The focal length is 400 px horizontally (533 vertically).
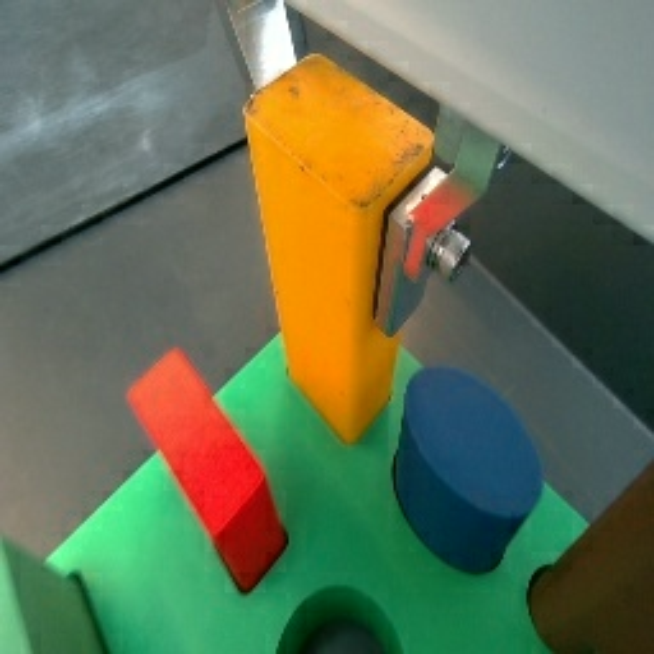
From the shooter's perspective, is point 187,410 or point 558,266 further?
point 558,266

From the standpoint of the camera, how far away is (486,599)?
161 millimetres

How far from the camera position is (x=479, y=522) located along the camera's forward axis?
0.137 m

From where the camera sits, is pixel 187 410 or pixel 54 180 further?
pixel 54 180

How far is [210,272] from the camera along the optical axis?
0.338m

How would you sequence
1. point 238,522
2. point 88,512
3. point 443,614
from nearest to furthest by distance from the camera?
point 238,522 → point 443,614 → point 88,512

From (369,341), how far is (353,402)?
30 mm

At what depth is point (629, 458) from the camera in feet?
0.769

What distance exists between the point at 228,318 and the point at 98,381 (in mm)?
100

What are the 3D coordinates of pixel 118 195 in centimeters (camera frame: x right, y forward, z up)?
(-19.5, 38.4, 9.6)

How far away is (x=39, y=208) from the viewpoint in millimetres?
363

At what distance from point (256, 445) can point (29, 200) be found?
310 mm

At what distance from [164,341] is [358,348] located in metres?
0.206

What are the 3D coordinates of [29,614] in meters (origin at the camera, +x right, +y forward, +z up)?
(-0.091, 0.124, -0.068)

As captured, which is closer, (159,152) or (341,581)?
(341,581)

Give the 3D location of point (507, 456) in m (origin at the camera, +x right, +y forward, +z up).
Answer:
(0.066, 0.140, -0.034)

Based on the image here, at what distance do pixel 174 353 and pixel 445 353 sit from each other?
0.615ft

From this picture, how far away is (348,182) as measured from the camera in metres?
0.108

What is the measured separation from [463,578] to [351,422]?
67mm

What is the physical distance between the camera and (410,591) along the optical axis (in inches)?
6.46

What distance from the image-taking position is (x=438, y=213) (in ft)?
0.347

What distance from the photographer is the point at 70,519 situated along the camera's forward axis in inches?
9.52

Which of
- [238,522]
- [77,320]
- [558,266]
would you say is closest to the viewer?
[238,522]
